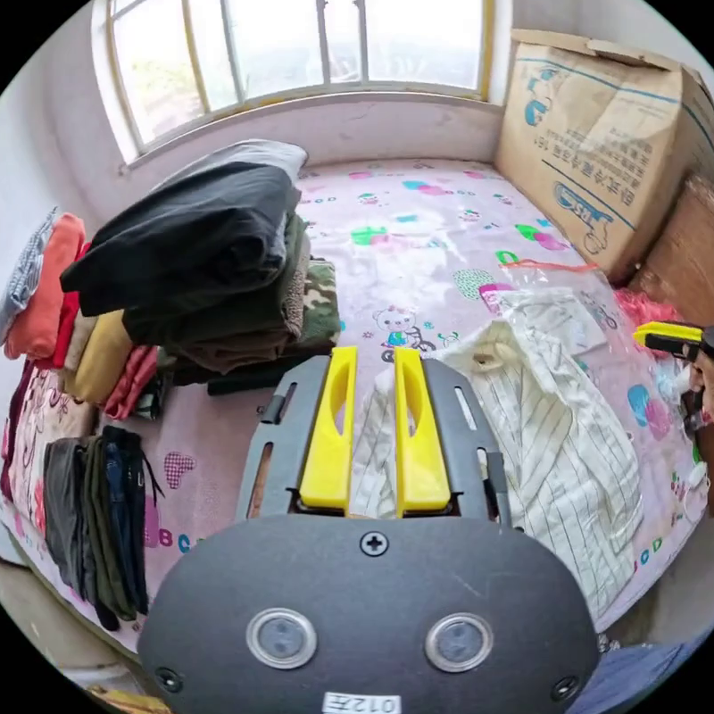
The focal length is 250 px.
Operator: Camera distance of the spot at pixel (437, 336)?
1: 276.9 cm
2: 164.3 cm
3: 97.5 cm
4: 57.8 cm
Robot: 4
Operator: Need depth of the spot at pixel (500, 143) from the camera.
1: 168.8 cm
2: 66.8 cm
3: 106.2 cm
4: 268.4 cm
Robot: 3
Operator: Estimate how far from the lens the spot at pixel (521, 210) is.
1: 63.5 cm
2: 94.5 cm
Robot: 2
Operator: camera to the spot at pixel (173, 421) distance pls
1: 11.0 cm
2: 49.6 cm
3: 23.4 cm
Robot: 2
